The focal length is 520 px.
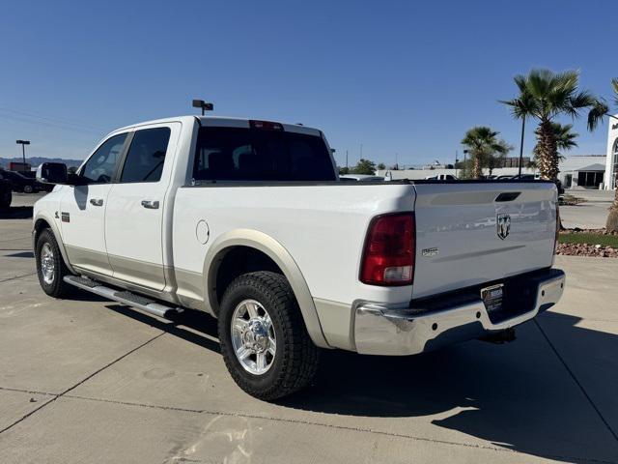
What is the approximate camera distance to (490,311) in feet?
11.1

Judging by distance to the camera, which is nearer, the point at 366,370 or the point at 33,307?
the point at 366,370

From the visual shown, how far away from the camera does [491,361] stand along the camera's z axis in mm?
4590

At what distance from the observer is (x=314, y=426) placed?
3.32 metres

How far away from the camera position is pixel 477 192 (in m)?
3.20

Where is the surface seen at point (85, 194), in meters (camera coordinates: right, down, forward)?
(-2.32, -0.39, 5.36)

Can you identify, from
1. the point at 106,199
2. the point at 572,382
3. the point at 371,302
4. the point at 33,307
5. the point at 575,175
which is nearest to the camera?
the point at 371,302

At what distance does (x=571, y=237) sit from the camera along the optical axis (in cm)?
1242

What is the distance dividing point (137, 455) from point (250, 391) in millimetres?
892

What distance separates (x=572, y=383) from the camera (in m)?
4.10

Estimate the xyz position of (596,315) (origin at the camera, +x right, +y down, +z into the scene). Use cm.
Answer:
(332, 97, 596)

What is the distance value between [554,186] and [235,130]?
8.87ft

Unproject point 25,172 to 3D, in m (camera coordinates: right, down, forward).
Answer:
(-21.92, -4.59, 39.88)

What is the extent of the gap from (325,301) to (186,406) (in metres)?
1.35

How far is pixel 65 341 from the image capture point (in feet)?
16.0

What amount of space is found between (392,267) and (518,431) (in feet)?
4.85

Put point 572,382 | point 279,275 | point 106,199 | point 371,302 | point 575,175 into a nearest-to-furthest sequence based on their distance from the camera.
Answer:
point 371,302, point 279,275, point 572,382, point 106,199, point 575,175

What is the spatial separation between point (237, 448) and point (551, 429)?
202cm

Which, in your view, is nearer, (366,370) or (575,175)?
(366,370)

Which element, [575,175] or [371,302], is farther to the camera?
[575,175]

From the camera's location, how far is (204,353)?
463 centimetres

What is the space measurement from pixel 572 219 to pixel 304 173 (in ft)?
55.5

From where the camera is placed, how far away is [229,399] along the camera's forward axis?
3688 millimetres
